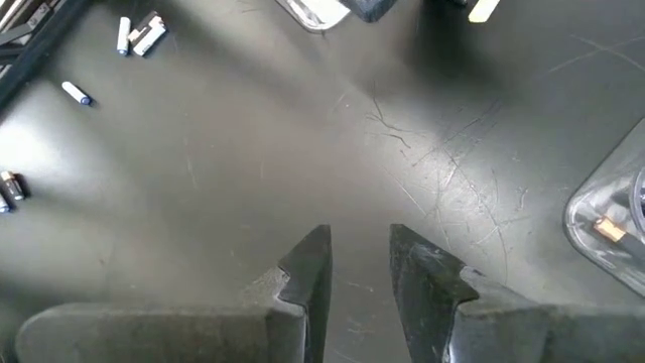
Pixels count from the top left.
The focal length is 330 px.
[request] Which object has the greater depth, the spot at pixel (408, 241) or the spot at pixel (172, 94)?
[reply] the spot at pixel (172, 94)
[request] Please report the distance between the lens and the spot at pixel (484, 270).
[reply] 0.230 m
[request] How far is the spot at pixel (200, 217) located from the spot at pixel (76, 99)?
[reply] 0.245 m
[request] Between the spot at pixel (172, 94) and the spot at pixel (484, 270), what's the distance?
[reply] 0.340 m
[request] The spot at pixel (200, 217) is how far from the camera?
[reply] 0.310 m
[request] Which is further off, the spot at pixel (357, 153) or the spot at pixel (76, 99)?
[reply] the spot at pixel (76, 99)
